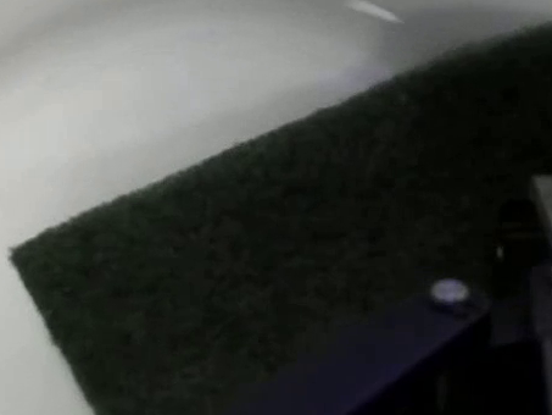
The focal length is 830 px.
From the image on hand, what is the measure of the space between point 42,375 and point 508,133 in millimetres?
105

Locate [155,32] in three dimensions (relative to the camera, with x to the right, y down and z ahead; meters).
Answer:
(-0.023, -0.034, 0.166)

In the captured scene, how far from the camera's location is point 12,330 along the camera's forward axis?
17.5cm

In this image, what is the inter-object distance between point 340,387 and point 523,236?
0.196ft

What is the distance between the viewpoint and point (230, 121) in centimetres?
17.0

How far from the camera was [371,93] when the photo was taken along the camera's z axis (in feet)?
0.54

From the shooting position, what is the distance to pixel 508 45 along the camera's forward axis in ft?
0.52

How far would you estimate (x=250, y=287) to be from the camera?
0.17 m

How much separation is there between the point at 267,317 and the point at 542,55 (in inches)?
2.98

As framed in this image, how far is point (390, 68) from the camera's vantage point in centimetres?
16.8

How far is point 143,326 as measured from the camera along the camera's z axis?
170 mm

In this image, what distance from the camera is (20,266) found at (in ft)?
0.55

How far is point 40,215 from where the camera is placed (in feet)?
0.56

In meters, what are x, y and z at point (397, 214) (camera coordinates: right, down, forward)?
(0.025, 0.001, 0.168)

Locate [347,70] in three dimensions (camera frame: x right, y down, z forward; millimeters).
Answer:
(15, -28, 169)

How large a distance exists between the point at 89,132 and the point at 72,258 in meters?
0.03

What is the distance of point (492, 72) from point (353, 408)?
0.09 metres
